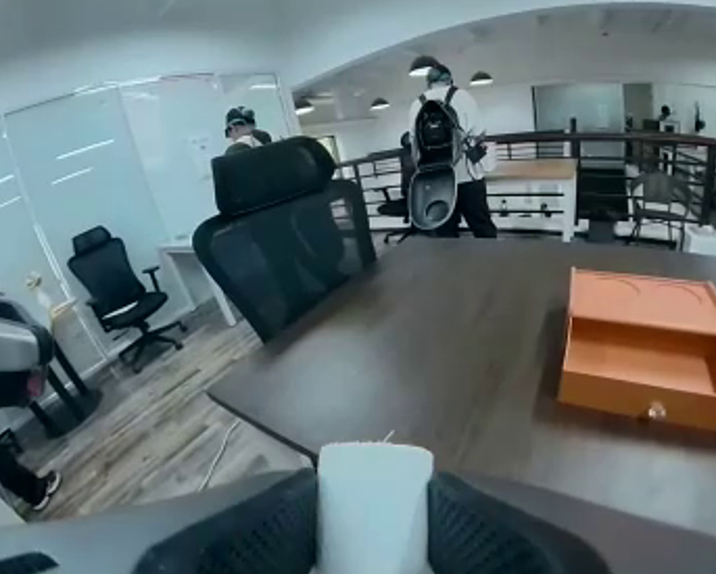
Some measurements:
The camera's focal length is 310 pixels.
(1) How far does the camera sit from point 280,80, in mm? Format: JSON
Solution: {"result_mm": 3900}
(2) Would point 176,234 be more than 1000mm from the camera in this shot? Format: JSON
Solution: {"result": true}
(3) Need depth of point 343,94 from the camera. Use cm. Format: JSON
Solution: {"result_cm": 468}
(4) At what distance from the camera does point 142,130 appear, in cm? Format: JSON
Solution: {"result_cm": 268}
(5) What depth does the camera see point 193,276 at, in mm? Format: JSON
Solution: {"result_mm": 3129}
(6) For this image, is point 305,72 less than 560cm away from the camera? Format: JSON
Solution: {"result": true}
